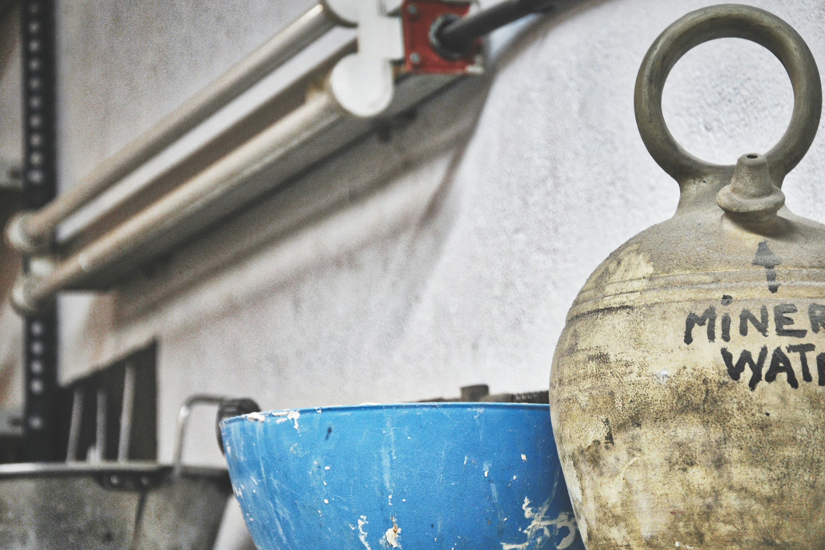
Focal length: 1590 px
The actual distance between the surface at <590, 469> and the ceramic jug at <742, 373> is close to 12 cm.
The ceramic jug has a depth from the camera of 91 cm.
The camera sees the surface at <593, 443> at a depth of 96 cm.
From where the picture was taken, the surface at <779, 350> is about 91 cm away.
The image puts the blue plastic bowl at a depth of 106 cm.
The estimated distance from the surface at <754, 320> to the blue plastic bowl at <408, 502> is 28 cm.
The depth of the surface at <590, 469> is 96 cm.
